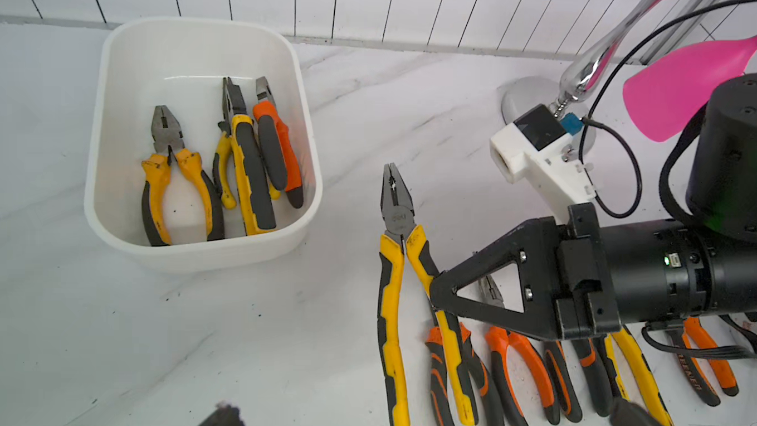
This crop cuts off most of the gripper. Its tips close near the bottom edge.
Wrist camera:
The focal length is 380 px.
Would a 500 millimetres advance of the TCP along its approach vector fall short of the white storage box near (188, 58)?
no
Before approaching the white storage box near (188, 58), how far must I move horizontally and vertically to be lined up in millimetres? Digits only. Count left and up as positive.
(248, 40)
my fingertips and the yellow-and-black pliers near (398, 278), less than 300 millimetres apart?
yes
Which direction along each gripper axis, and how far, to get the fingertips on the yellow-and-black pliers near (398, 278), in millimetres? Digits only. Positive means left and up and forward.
(12, -57, 131)
